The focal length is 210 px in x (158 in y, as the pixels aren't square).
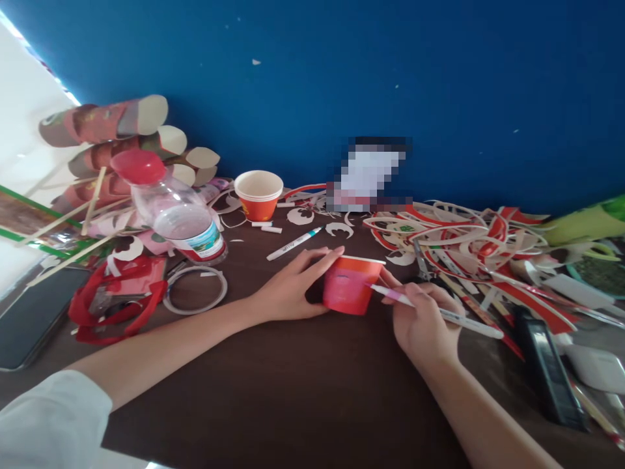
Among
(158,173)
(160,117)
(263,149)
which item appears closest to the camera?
(158,173)

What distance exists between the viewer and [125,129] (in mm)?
200

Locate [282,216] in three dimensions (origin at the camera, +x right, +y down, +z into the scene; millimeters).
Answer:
(-56, -45, 387)

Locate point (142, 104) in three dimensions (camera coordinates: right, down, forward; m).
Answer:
(-0.197, -0.203, 0.206)

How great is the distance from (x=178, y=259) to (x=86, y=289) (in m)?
0.122

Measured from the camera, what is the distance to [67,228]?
23.7 cm

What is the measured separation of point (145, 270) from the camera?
0.902ft

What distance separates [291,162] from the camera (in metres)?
0.387

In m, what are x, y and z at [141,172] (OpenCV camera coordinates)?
(-0.120, -0.059, 0.124)

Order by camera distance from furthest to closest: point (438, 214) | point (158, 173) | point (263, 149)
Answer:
point (438, 214) > point (263, 149) > point (158, 173)

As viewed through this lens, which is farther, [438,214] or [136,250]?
[438,214]

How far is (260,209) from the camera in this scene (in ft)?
1.082

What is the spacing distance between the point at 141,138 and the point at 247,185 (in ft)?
0.528

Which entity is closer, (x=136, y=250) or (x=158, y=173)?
(x=158, y=173)

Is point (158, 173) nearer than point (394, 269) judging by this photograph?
Yes

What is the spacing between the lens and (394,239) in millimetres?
392

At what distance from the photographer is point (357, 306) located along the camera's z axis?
0.869 ft

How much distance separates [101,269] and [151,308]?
13.3 centimetres

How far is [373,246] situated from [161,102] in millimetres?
417

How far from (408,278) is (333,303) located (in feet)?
0.503

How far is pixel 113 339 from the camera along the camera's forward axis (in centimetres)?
20.9

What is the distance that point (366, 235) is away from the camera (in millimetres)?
392

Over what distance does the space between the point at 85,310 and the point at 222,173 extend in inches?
13.78
